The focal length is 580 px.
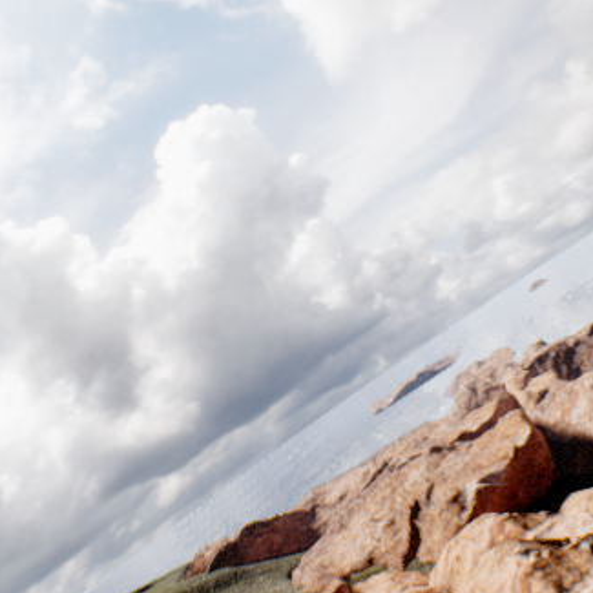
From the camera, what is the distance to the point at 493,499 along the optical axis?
71.6m

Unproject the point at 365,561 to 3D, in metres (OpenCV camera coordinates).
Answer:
(7.67, 31.45, 77.60)

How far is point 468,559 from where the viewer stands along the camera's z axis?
55.1 metres

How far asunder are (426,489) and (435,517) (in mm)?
5826

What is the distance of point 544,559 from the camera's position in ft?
128

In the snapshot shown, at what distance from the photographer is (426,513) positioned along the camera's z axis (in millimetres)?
80067

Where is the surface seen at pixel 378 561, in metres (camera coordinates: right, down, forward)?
(9.12, 31.08, 76.86)

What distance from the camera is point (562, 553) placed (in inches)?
1534

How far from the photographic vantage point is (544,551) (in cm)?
3955

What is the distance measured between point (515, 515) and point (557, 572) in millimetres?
18131

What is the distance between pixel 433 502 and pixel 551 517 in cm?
2731

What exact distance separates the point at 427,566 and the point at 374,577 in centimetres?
688

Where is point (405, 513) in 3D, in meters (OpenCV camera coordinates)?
(13.12, 26.76, 80.50)

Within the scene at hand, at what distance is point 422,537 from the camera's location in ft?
249

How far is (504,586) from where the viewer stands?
39.7m

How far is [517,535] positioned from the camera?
175ft
